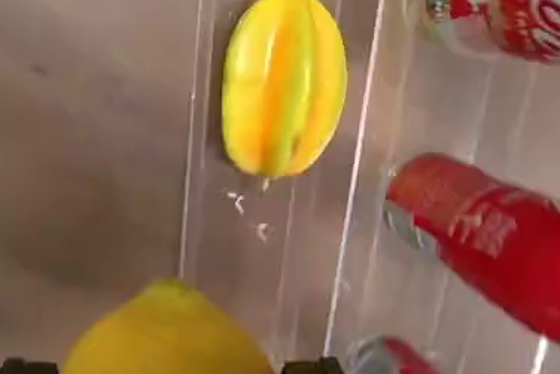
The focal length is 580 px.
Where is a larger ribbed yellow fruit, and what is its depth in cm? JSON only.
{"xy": [283, 81], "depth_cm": 29.9}
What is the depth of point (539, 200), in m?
0.235
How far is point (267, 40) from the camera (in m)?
0.298
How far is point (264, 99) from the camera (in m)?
0.304
